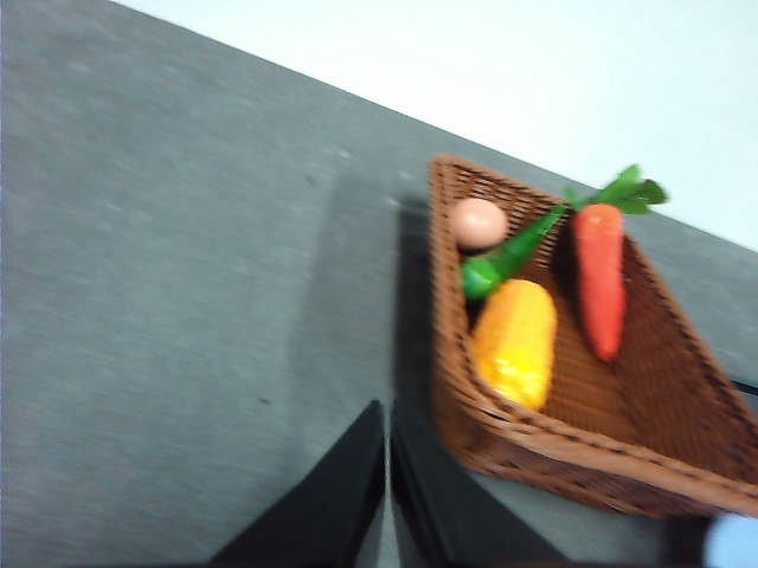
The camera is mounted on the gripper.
### Would pulling the orange-yellow corn to the right bring it closer to the centre of the photo?
no

### Would moving the gripper right in the camera's view bring it closer to the red-orange carrot?
yes

